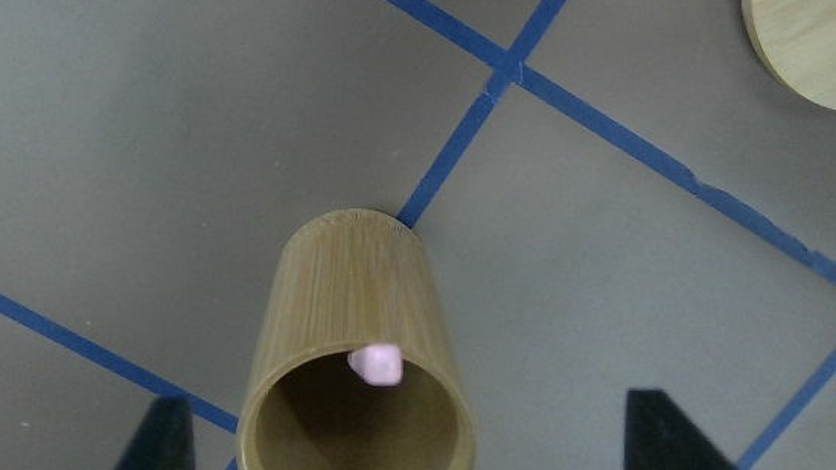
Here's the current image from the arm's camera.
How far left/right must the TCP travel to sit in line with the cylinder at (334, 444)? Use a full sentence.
The TCP must translate sideways to align with the cylinder at (334, 444), by 0.8 inches to the left.
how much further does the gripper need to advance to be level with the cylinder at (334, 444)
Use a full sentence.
Measured along the approach axis, the fingertips are short of the cylinder at (334, 444) by 5.3 inches.
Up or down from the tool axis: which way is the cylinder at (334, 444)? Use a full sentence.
For pointing at the cylinder at (334, 444), the required vertical shift in the gripper's frame is down.
